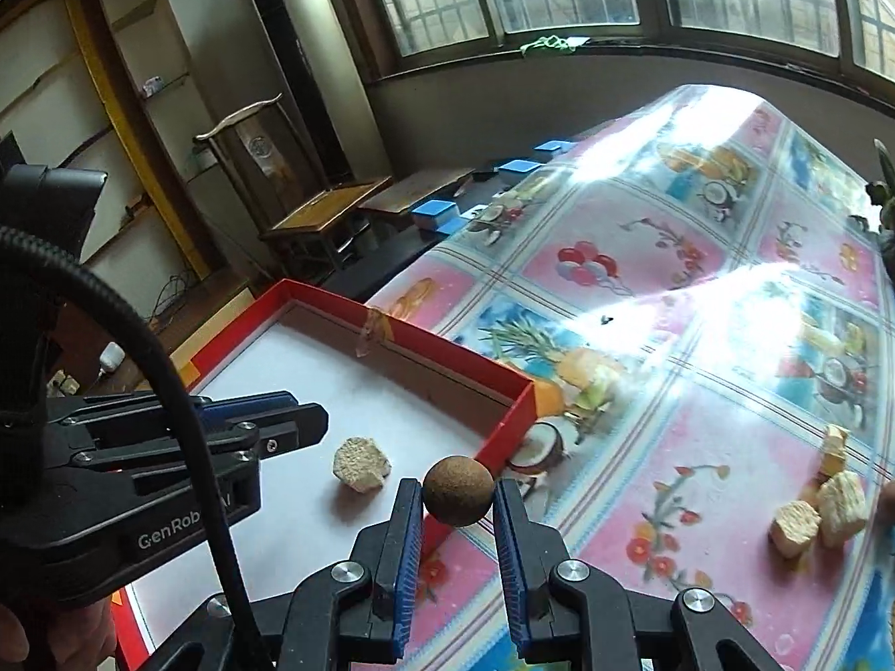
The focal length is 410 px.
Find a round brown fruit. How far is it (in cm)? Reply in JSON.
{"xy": [457, 503], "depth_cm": 11.7}
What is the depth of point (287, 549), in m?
0.193
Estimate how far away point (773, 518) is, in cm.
14.6
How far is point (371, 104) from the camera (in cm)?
165.6
